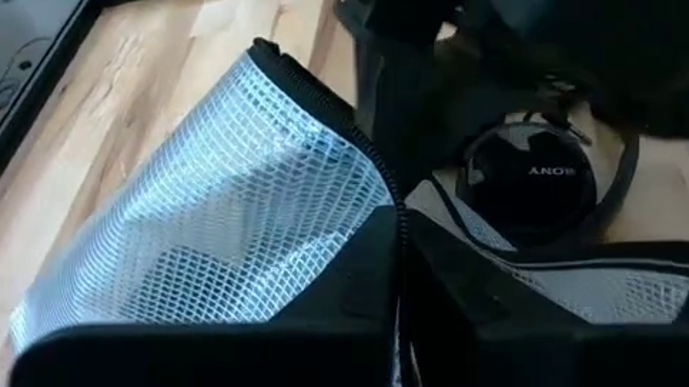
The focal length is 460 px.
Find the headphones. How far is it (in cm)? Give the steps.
Position in the image: (525, 177)
Edges: (462, 159), (620, 202)
Size in pixels = √((620 − 462)² + (202 − 159)²) = 164 px
Physical size ≈ 8.3 cm
Depth = focal length × physical size ÷ size in pixels = 460 × 8.3 ÷ 164 = 23.3 cm
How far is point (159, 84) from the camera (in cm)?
42.2
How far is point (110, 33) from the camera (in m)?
0.503
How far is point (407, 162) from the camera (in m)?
0.175
